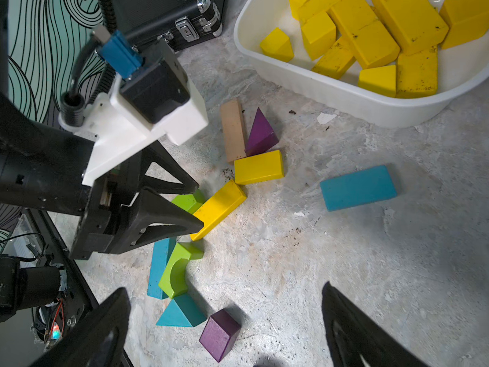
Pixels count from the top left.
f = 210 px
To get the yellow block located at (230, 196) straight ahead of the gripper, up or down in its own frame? down
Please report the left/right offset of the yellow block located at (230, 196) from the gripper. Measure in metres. right: 0.011 m
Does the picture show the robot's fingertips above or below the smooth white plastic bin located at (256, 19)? below
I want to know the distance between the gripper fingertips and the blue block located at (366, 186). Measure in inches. approx. 7.2 in
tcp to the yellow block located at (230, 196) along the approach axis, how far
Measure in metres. approx. 0.167 m
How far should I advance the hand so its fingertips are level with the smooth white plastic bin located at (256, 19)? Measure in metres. approx. 0.277 m
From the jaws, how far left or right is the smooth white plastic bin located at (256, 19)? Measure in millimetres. right: 46 mm
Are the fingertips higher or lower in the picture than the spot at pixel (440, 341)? higher
